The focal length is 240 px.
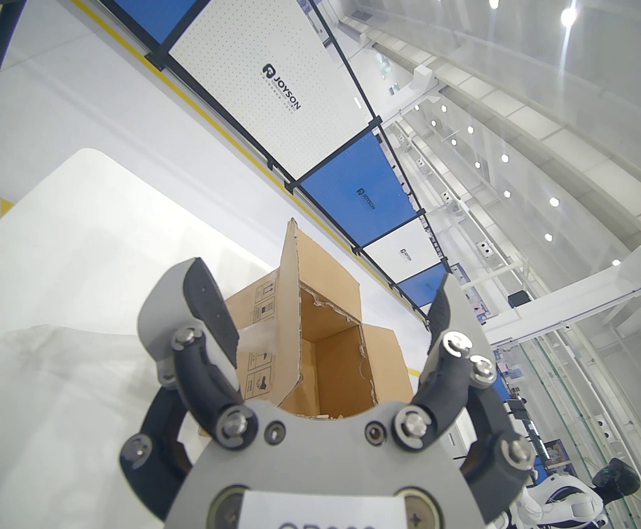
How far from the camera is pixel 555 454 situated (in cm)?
450.3

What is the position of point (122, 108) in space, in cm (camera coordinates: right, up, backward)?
(-114.2, 87.3, -125.3)

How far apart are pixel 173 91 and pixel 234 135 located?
56.8cm

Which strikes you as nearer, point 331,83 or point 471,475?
point 471,475

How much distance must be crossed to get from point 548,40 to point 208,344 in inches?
268.32

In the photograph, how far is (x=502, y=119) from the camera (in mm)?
5318

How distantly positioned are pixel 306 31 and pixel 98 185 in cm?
206.1

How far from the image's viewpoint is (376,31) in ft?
21.86

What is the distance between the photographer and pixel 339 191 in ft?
8.96

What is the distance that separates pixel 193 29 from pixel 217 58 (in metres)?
0.22

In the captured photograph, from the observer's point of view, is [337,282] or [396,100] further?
[396,100]

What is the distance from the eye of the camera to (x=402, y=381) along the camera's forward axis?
0.58m

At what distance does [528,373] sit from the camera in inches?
207.53

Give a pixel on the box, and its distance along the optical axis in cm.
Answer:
(325, 346), 63.9 cm

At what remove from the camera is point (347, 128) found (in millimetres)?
2224

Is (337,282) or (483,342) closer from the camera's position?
(483,342)

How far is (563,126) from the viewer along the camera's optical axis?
4.46 metres

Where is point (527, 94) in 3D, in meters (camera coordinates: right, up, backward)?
(4.303, 3.647, -4.697)
